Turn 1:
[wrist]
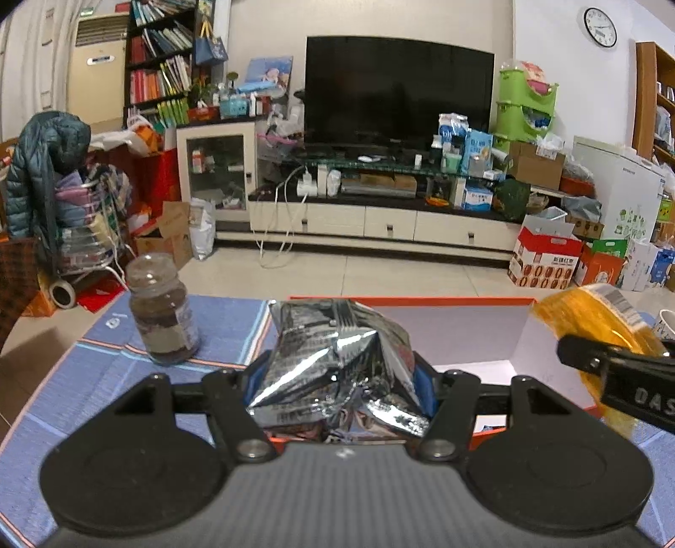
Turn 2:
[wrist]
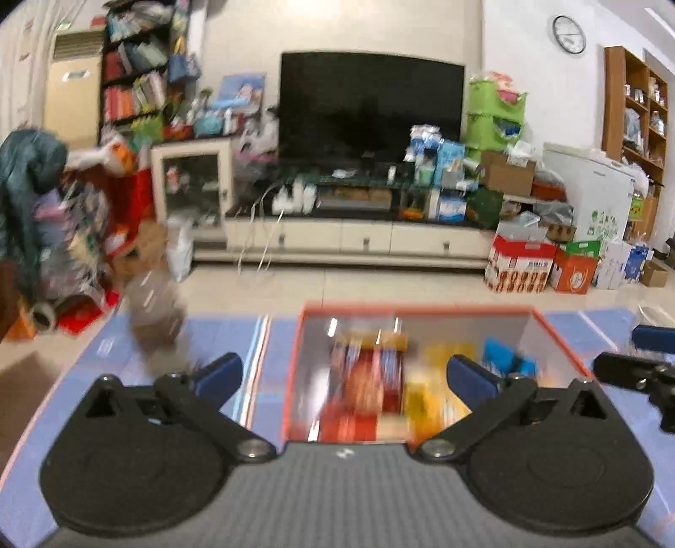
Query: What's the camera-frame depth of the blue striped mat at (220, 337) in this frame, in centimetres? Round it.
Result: 43 centimetres
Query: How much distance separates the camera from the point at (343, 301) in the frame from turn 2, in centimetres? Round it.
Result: 133 centimetres
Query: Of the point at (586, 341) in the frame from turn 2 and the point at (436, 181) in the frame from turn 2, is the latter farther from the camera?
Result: Yes
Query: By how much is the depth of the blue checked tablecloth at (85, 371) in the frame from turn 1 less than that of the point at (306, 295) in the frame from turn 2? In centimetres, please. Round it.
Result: 105 centimetres
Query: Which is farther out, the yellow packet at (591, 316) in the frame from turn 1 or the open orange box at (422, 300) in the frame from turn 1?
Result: The open orange box
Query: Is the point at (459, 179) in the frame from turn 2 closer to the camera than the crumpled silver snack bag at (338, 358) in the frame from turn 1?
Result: No
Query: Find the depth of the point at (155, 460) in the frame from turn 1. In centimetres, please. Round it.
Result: 5 centimetres
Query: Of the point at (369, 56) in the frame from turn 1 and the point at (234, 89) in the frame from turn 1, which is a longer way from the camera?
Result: The point at (234, 89) in the frame from turn 1
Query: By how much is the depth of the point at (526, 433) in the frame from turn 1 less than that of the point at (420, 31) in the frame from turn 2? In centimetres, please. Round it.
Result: 149 centimetres
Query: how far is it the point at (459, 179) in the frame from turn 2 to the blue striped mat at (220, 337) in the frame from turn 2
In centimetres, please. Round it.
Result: 141 centimetres
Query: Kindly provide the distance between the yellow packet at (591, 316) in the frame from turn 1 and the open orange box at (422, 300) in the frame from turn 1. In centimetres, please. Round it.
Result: 19 centimetres
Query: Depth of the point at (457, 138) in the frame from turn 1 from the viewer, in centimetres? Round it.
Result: 139 centimetres
